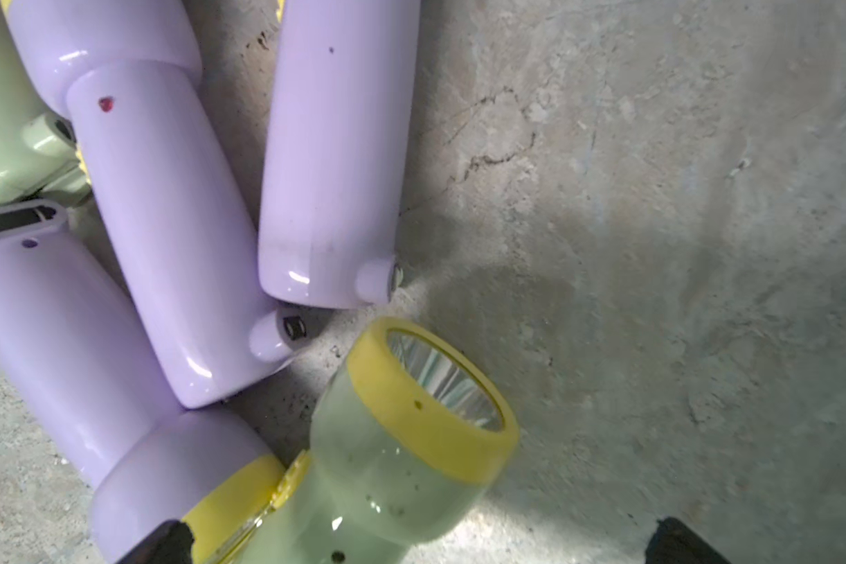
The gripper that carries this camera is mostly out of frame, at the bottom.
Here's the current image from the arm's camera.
Q: How far away along the pointing direction is the green flashlight seen at (414,429) from the gripper fingertips? Reply in plain English.
A: 1.0 cm more.
Q: Based on the wrist camera, what up or down move of the end effector aligns it with the green flashlight seen at (414,429)? Reply in plain English.
A: Estimate: 2.0 cm up.
